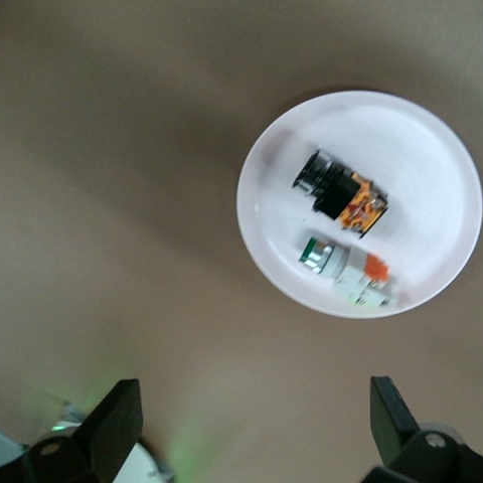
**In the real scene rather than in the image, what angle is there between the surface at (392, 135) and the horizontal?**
Around 7°.

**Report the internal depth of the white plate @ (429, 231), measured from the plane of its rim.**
Around 1.5 cm.

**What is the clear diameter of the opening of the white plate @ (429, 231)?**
Around 17.3 cm.

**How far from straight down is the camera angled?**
Around 34°.

